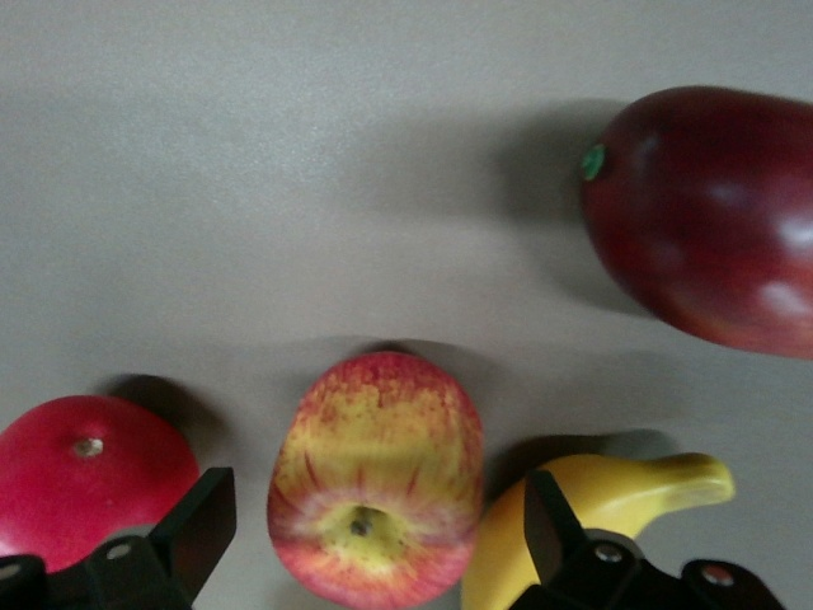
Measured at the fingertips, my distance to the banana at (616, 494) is 3 inches.
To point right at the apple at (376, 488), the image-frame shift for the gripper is up.
